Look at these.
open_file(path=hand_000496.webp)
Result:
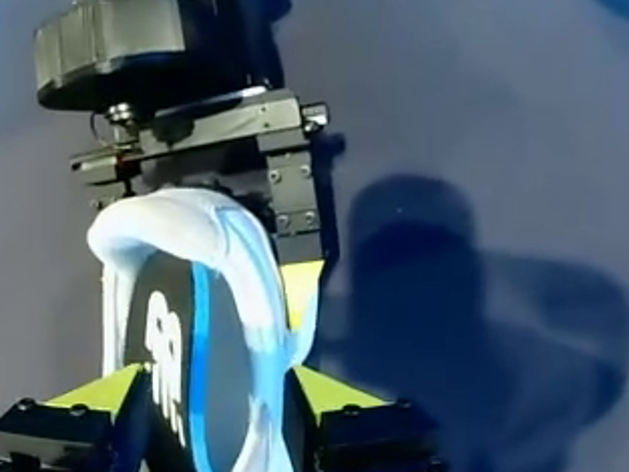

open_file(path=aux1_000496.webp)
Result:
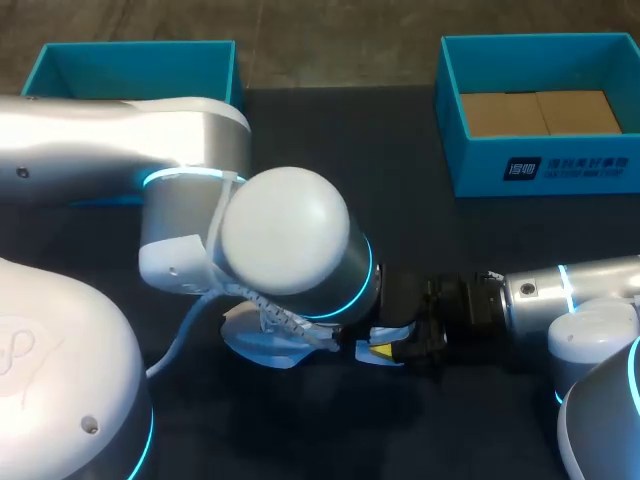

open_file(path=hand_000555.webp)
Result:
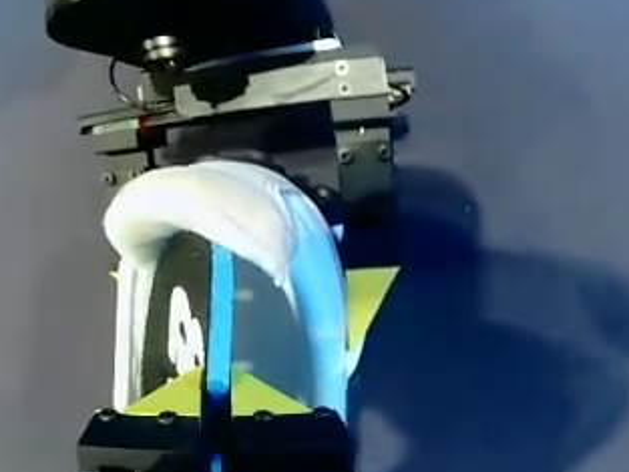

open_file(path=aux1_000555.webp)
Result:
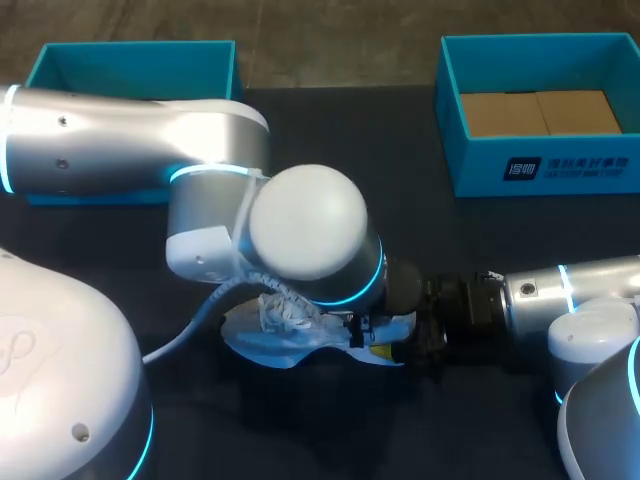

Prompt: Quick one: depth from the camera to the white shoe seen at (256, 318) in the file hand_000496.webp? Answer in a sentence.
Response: From where the picture was taken, the white shoe seen at (256, 318) in the file hand_000496.webp is about 16.0 centimetres away.

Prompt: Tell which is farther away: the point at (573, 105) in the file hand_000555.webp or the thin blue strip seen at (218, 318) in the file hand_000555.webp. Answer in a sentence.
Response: Between the point at (573, 105) in the file hand_000555.webp and the thin blue strip seen at (218, 318) in the file hand_000555.webp, the one lying at greater depth is the point at (573, 105) in the file hand_000555.webp.

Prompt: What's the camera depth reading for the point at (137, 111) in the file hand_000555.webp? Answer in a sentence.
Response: The point at (137, 111) in the file hand_000555.webp is at a depth of 15.2 centimetres.

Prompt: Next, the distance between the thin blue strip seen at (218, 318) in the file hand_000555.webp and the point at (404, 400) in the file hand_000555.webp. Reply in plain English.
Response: Straight-line distance, the thin blue strip seen at (218, 318) in the file hand_000555.webp to the point at (404, 400) in the file hand_000555.webp: 12.7 centimetres.

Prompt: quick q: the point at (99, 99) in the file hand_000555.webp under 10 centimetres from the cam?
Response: No.

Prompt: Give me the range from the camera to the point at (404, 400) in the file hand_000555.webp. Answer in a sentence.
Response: Measured from the camera, the point at (404, 400) in the file hand_000555.webp is 19.7 centimetres away.

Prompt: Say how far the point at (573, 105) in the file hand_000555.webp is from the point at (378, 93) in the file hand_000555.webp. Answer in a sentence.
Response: The segment joining the point at (573, 105) in the file hand_000555.webp and the point at (378, 93) in the file hand_000555.webp has a length of 14.1 centimetres.

